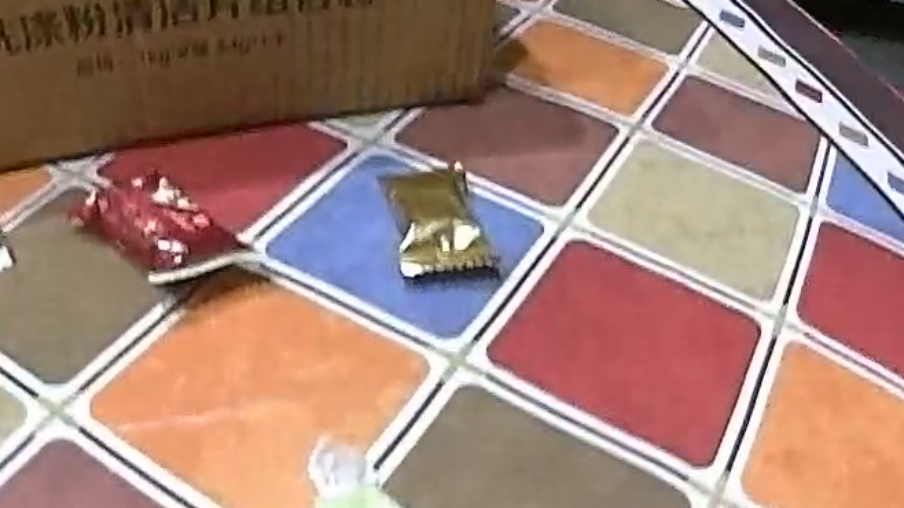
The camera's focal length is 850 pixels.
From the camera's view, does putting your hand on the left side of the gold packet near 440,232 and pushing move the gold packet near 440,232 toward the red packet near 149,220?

no

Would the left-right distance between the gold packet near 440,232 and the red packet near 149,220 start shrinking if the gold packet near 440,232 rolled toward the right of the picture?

no

